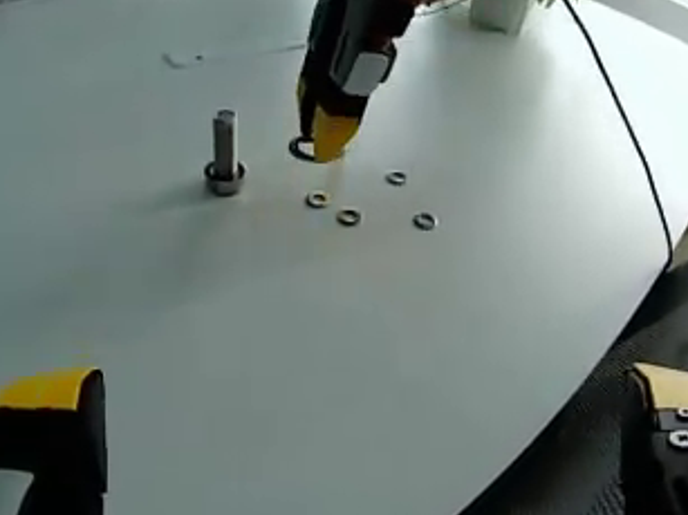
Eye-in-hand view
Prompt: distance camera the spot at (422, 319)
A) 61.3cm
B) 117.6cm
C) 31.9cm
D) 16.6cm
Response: C

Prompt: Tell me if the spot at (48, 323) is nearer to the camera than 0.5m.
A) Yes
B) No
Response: A

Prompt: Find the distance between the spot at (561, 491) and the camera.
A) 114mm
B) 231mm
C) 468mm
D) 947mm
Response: B

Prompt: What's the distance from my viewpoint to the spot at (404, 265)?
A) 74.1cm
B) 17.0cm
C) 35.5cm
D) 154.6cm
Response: C

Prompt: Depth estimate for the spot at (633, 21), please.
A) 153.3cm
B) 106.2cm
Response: A

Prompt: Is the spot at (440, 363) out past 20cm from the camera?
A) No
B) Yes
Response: B

